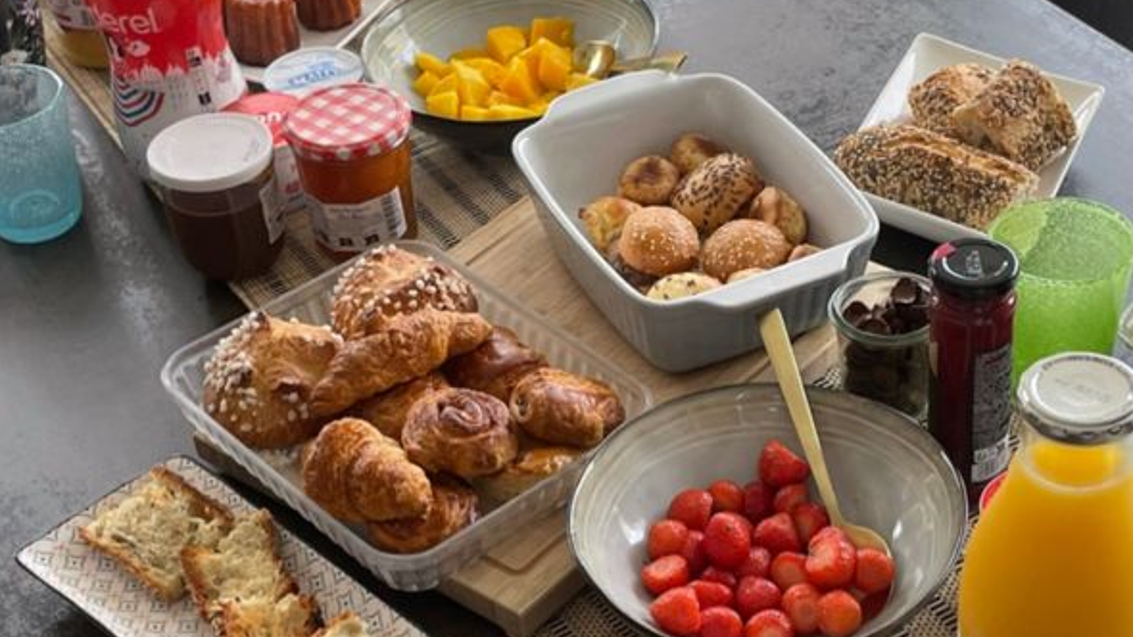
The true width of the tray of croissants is 0.16 metres.
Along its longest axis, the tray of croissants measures 0.23 metres.
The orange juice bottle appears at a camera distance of 1.20 metres.
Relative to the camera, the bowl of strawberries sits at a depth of 1.42 metres.
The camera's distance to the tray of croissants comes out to 1.49 metres.
